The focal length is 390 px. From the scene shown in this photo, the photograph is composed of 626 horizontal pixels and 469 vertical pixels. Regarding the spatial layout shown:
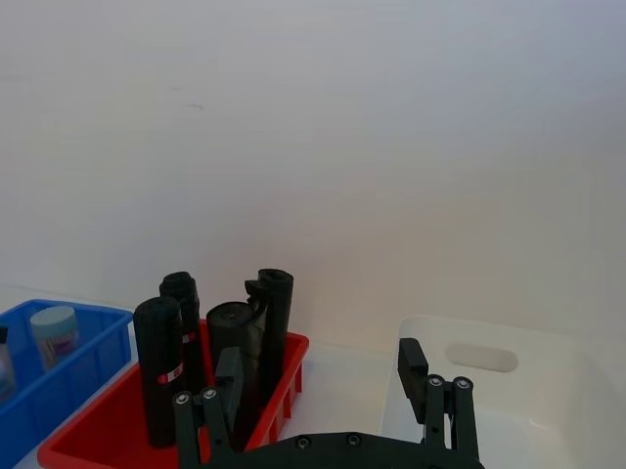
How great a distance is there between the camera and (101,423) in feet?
1.23

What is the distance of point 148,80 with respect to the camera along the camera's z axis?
0.55 metres

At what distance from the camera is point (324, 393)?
494 millimetres

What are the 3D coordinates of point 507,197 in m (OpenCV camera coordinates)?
(0.235, -0.045, 0.461)

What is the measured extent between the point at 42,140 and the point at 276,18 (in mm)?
448

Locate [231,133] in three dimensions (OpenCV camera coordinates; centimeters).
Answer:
(-11.2, -14.2, 53.8)

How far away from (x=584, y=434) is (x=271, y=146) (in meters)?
0.47

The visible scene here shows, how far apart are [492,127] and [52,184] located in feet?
2.26

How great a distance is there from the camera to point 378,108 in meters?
0.47

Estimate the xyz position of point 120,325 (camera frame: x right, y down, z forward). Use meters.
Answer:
(-0.256, 0.122, 0.514)

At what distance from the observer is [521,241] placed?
0.47 m

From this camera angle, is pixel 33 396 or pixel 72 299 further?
pixel 72 299

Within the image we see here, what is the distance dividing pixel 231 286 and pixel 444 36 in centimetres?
45.5

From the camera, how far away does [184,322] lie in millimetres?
434

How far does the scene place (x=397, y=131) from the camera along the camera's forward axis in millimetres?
474

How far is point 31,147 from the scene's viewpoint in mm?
645

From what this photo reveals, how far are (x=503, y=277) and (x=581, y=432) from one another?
0.18 meters

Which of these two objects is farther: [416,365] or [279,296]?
[279,296]

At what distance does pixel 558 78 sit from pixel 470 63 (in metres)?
0.09

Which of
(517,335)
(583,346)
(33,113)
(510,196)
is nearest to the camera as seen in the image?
(583,346)

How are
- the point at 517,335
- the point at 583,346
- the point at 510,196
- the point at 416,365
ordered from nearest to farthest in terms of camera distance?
the point at 416,365, the point at 583,346, the point at 517,335, the point at 510,196

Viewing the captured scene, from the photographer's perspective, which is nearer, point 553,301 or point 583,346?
point 583,346

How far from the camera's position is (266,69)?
0.50m
